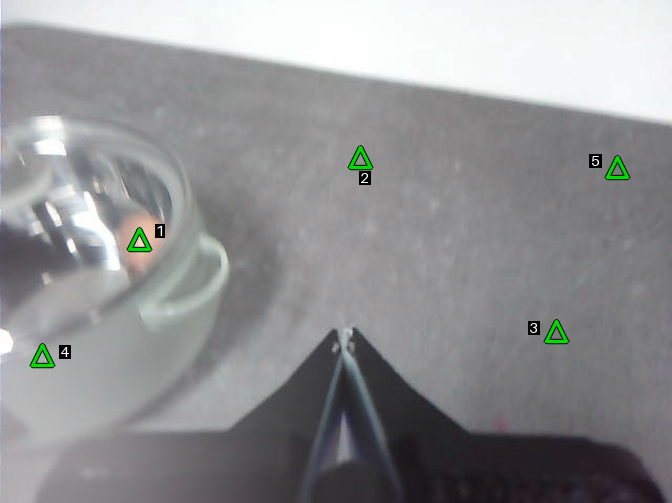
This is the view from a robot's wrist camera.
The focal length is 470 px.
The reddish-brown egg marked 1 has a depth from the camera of 39.7 centimetres.
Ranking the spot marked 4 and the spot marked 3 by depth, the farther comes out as the spot marked 3.
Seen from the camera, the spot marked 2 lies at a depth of 60.9 centimetres.
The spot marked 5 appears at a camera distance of 60.3 centimetres.
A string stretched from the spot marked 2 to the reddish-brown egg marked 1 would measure 30.6 centimetres.
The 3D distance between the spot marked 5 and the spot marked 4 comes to 63.5 centimetres.
